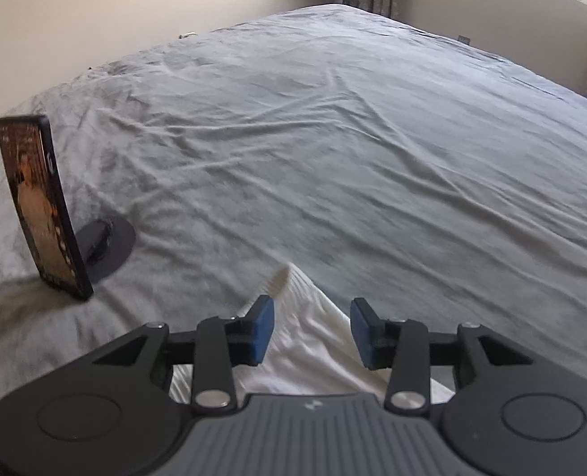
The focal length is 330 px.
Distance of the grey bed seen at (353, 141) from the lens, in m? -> 0.427
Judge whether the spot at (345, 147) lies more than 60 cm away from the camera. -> nope
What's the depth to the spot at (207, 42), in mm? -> 792
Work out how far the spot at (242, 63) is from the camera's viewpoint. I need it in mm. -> 661
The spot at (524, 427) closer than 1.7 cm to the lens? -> nope
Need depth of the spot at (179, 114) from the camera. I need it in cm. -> 47.1
